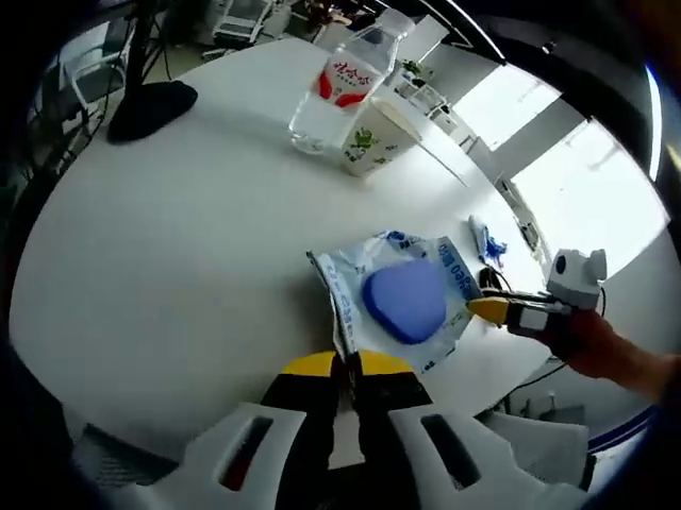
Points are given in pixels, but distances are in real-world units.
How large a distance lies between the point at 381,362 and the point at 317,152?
21.3 cm

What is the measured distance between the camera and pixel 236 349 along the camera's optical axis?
10.4 cm

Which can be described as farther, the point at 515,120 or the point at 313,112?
the point at 515,120

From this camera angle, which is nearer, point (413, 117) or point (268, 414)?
point (268, 414)

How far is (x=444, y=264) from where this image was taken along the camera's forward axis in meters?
0.234

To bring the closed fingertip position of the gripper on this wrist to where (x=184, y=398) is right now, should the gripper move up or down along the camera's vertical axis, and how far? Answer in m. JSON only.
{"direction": "down", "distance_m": 0.024}

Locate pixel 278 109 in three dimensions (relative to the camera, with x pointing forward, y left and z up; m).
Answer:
(0.234, 0.087, 0.182)

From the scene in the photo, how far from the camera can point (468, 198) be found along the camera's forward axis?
1.757 ft

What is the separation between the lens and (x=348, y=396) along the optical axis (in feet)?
0.405

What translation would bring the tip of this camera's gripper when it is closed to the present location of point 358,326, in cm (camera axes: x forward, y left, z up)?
(1.5, -1.0, 0.3)

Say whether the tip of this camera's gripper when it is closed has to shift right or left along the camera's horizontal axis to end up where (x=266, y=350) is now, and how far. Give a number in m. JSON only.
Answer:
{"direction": "left", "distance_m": 0.043}

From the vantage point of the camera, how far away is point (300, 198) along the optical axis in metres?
0.184

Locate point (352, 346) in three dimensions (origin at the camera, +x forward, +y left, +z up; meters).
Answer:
(0.122, -0.003, -0.054)

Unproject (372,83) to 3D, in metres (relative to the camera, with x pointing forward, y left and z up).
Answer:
(0.155, -0.023, 0.149)

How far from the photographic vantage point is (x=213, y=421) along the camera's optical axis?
75 mm

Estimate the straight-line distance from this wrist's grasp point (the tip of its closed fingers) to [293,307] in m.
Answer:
0.037

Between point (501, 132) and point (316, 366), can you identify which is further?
point (501, 132)

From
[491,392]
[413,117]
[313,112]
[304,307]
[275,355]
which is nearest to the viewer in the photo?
[275,355]

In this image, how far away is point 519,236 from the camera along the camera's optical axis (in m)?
1.030

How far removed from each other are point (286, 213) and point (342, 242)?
51 mm

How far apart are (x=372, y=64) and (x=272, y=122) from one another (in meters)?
0.131

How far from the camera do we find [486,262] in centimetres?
38.5

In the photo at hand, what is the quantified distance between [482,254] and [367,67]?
368 millimetres

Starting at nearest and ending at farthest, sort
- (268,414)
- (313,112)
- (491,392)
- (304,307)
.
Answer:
1. (268,414)
2. (304,307)
3. (313,112)
4. (491,392)

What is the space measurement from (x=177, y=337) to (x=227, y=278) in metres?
0.047

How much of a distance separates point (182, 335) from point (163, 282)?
3.2cm

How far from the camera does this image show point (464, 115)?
3289 millimetres
